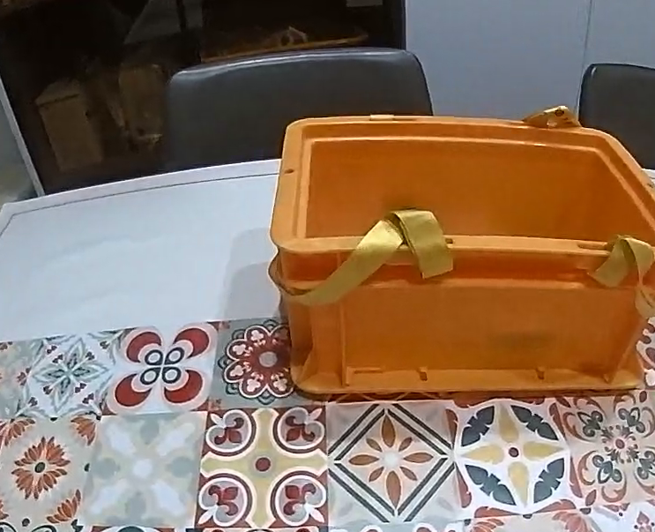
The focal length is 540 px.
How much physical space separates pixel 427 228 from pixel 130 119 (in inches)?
43.79

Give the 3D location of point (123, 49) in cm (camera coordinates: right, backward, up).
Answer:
(-49.9, -125.6, 58.2)

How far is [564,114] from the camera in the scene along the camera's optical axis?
436 mm

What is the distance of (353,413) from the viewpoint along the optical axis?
1.298 feet

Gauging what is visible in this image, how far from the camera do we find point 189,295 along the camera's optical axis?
0.512 meters

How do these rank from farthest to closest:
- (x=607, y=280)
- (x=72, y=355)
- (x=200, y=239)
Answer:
(x=200, y=239), (x=72, y=355), (x=607, y=280)

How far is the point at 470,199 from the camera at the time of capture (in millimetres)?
490

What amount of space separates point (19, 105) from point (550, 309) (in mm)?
1186

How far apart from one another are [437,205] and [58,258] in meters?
0.427

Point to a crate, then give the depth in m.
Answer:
[476, 255], 0.319 m

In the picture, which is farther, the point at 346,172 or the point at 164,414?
the point at 346,172

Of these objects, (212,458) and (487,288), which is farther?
(212,458)

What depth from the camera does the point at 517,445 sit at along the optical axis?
0.365m

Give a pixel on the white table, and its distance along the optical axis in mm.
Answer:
(122, 255), 576 mm

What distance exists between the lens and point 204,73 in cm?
72.0

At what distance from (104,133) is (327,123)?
0.969m

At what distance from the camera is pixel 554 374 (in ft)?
1.295

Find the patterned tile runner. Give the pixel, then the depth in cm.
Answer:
(264, 484), 35.1 cm

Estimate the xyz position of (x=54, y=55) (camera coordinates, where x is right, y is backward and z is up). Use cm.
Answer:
(-66.1, -118.2, 57.3)

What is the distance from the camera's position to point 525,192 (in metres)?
0.482
